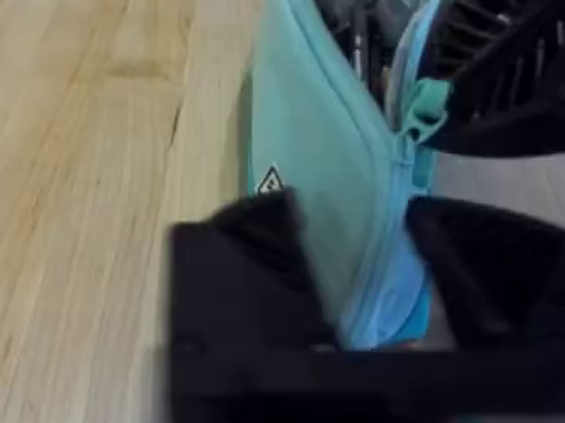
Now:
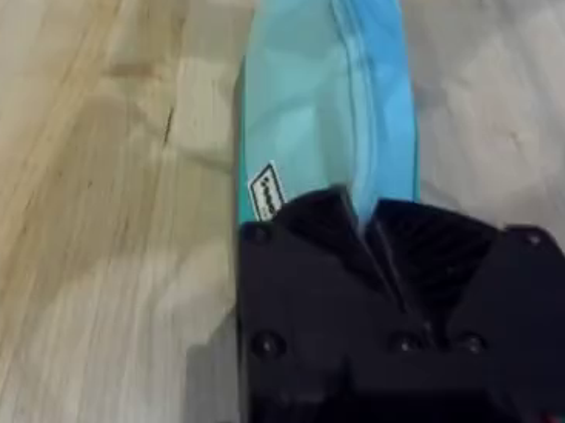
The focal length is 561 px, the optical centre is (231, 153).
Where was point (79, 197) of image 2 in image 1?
[86, 196]
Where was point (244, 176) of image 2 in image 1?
[251, 177]
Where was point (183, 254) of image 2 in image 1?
hidden
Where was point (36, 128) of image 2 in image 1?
[44, 127]
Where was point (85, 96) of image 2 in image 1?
[92, 96]
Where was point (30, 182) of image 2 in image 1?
[38, 180]
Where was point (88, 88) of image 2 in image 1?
[95, 88]
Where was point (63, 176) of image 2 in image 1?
[71, 174]
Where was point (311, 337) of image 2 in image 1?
on the gripper
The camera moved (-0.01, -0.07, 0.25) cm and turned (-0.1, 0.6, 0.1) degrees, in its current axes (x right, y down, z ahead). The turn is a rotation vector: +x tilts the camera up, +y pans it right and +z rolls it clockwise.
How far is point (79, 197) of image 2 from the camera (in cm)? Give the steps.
Same point in image 1: (86, 196)
Lens distortion: small
With the camera's turn undone = (86, 196) rotated by (0.1, -0.6, -0.1) degrees = (80, 195)
Parallax in y = 195 - 197 = -2 px, too small to triangulate
Depth by eye ≈ 28.2 cm
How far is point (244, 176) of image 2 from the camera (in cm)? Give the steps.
Same point in image 1: (251, 177)
Lens distortion: small
With the camera's turn undone = (251, 177) rotated by (0.1, -0.6, -0.1) degrees = (245, 176)
Parallax in x = 245 - 244 = 1 px, too small to triangulate
Depth by eye ≈ 26.5 cm
